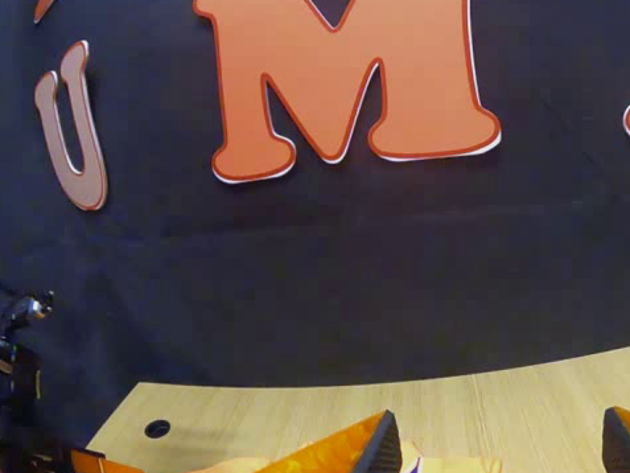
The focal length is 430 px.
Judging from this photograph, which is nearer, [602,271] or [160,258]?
[602,271]

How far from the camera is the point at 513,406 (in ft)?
1.575

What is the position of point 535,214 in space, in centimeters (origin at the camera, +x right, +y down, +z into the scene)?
(25.8, -3.0, 45.1)

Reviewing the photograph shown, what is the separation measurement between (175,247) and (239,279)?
11.2 cm

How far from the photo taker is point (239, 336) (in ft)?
2.117

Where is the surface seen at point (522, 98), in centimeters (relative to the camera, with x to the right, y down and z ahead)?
(21.5, -17.6, 40.1)

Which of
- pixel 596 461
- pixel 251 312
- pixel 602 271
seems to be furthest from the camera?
pixel 251 312

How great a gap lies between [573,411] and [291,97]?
55.8 centimetres

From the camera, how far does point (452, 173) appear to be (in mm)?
456

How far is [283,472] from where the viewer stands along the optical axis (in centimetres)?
11.3

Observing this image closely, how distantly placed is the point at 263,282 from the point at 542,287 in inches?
14.84

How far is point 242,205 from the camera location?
0.539 metres

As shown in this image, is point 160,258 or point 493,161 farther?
point 160,258

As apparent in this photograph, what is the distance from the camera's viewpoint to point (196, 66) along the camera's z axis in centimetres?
48.0

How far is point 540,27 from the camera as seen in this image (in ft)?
1.197

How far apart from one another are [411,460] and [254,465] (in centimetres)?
20.2

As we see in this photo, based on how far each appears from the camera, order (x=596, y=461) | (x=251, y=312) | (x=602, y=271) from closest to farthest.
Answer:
(x=596, y=461)
(x=602, y=271)
(x=251, y=312)

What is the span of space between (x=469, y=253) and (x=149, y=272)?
19.07 inches

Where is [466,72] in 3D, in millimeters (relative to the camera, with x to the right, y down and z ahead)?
(149, -203, 404)

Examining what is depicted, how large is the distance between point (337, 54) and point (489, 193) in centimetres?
25.2

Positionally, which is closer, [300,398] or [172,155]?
[172,155]

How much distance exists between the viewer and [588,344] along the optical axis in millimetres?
511

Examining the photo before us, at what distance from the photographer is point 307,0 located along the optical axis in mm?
414
